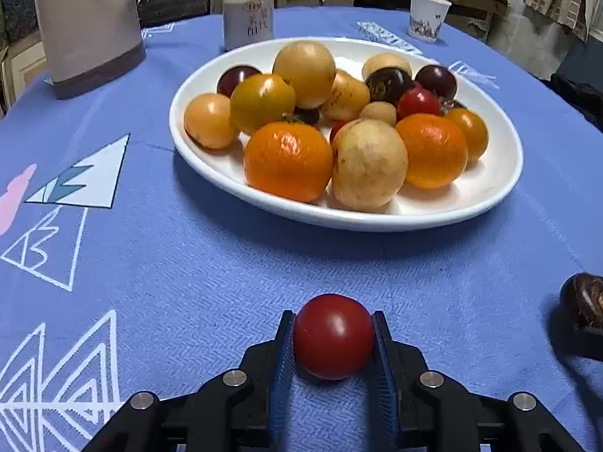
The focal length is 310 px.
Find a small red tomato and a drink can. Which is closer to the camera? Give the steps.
Small red tomato: pixel (334, 336), depth ≈ 10.0 cm
Drink can: pixel (248, 16), depth ≈ 28.8 cm
Depths: 10.0 < 28.8
Answer: small red tomato
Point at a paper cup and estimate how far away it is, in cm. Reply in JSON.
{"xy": [428, 15], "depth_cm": 40.5}
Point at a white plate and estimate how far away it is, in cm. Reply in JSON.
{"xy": [495, 195], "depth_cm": 14.9}
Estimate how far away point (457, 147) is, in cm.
16.0
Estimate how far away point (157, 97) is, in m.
0.255
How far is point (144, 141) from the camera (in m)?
0.208
